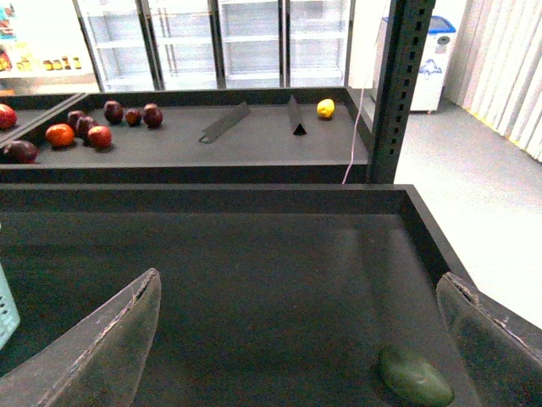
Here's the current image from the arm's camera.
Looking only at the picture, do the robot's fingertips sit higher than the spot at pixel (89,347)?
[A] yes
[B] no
[A]
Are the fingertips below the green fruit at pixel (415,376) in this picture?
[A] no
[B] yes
[A]
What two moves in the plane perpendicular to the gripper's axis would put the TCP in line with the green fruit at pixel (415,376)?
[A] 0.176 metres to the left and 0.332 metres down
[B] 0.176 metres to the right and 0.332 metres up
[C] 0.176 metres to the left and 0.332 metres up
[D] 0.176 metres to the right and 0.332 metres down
[D]
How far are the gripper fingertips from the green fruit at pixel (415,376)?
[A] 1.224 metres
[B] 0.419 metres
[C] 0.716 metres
[B]
